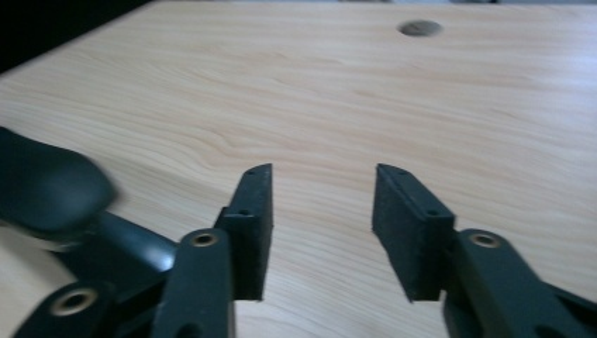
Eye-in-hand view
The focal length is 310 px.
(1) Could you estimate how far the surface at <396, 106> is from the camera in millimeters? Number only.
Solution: 270
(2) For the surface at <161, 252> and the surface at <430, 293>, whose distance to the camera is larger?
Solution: surface at <161, 252>
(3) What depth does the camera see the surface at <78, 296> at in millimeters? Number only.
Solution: 55
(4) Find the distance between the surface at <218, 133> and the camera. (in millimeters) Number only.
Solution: 279
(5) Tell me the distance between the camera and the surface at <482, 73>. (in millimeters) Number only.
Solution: 288
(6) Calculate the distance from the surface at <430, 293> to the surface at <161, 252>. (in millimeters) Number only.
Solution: 153
